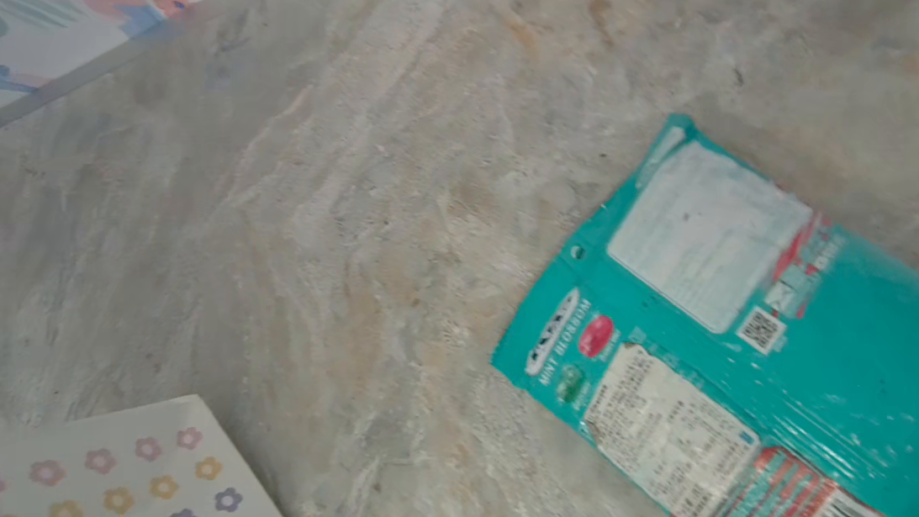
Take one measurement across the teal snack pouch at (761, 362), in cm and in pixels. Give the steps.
True size ≈ 12.5 cm
Opposite edges: (657, 503), (855, 237)
Apparent size = √((855 - 657)² + (503 - 237)²) = 332 px
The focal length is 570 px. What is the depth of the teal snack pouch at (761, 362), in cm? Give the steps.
Depth = focal length × true size / apparent size = 570 × 12.5 / 332 = 21.5 cm
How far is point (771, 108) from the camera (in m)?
0.262
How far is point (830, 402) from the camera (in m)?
0.201
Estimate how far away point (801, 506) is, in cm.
20.2
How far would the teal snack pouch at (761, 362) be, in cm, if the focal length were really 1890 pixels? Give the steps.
Depth = focal length × true size / apparent size = 1890 × 12.5 / 332 = 71.2 cm
